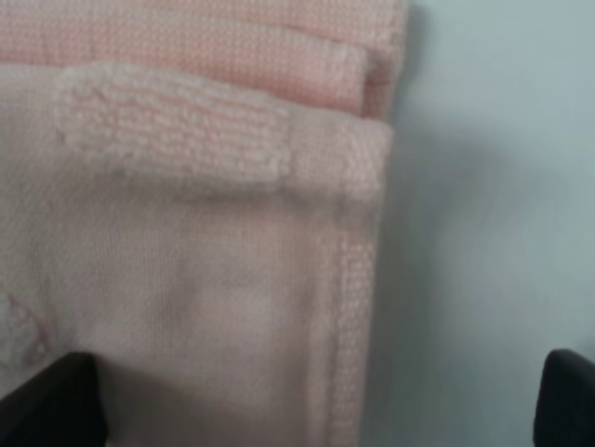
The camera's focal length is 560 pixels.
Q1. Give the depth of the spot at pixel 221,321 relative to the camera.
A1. Around 10.0 cm

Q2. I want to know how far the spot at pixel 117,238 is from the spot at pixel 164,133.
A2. Around 2.3 cm

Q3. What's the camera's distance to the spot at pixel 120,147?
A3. Around 8.6 cm

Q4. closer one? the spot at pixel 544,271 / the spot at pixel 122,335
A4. The spot at pixel 122,335

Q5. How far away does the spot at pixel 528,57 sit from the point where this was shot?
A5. Around 11.7 cm

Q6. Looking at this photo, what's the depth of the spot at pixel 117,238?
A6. Around 9.7 cm

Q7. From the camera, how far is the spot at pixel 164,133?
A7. Around 8.5 cm

